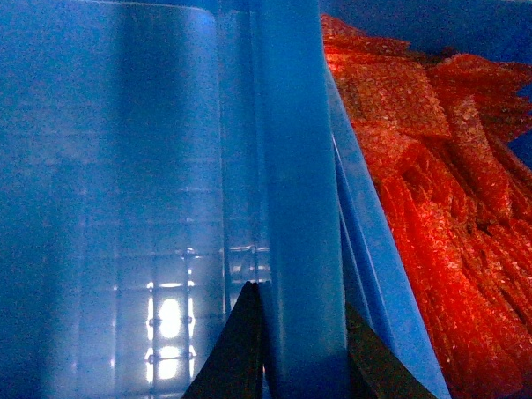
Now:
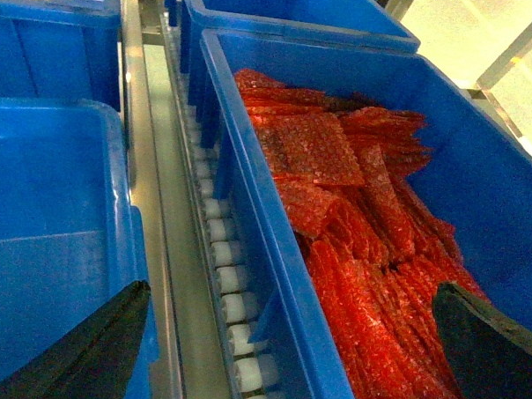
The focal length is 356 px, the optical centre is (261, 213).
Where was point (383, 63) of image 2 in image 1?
[484, 11]
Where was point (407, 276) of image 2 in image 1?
[500, 239]
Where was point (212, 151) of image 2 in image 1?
hidden
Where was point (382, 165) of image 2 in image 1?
[475, 117]
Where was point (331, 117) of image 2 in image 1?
[415, 67]
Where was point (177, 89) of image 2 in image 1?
hidden
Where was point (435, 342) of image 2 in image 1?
out of view
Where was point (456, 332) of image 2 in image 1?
on the gripper
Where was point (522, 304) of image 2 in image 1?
out of view
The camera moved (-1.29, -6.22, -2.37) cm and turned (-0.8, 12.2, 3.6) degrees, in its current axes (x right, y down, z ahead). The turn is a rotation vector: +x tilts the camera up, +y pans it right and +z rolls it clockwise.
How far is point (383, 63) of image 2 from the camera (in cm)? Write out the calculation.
Match in image 1: (484, 11)
Lens distortion: small
Corrected for the turn = (484, 11) rotated by (0.8, -12.2, -3.6) degrees = (379, 14)
Parallax in y = 14 - 63 = -49 px
Pixels from centre = 14 - 213 = -199 px
Depth = (focal length * move down - pixels from centre * move ahead) / parallax = (356 * (-6.22) - (-199) * (-2.37)) / (-49) = (-2214.32 - 471.63) / (-49) = -2685.95 / (-49) = 54.8 cm
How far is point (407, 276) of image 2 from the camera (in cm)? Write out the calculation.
Match in image 1: (500, 239)
Lens distortion: small
Corrected for the turn = (500, 239) rotated by (0.8, -12.2, -3.6) degrees = (403, 220)
Parallax in y = 220 - 276 = -56 px
Pixels from centre = 220 - 213 = 7 px
Depth = (focal length * move down - pixels from centre * move ahead) / parallax = (356 * (-6.22) - 7 * (-2.37)) / (-56) = (-2214.32 - (-16.59)) / (-56) = -2197.73 / (-56) = 39.2 cm
